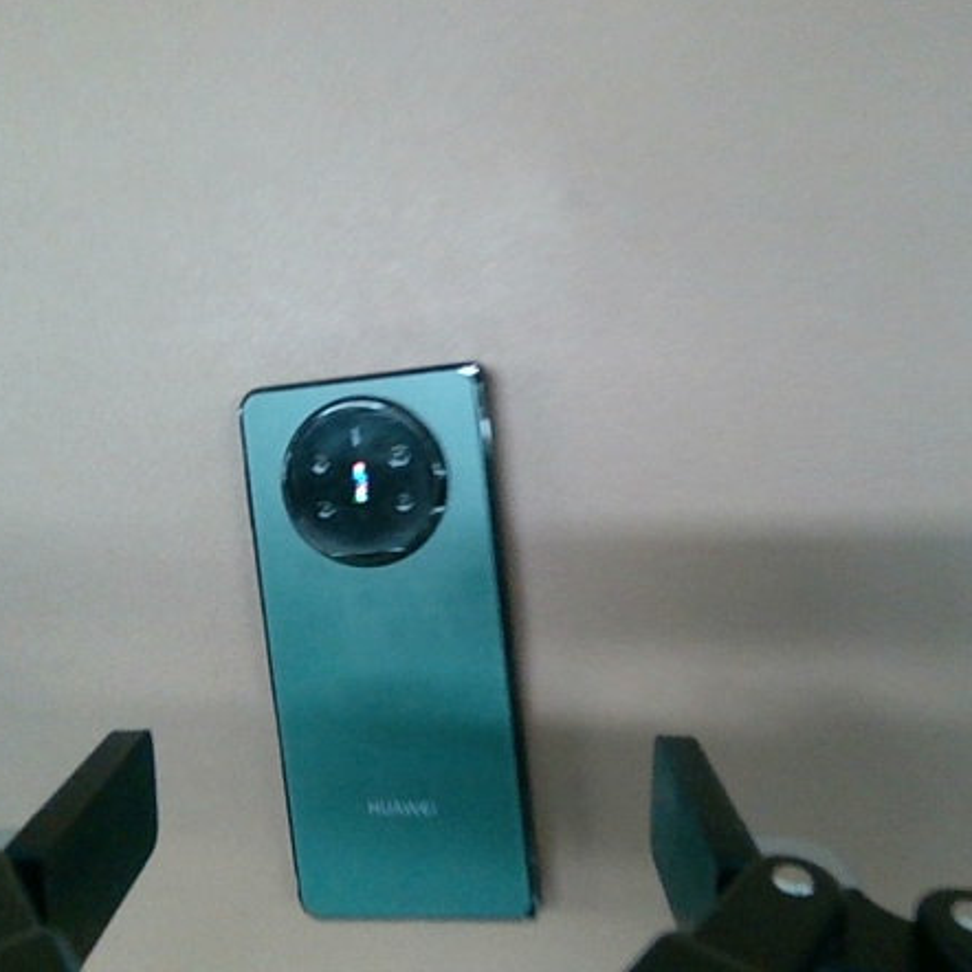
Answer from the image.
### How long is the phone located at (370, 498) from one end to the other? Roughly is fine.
15cm.

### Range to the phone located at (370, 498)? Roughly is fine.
23cm.

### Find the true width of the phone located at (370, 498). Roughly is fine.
7cm.

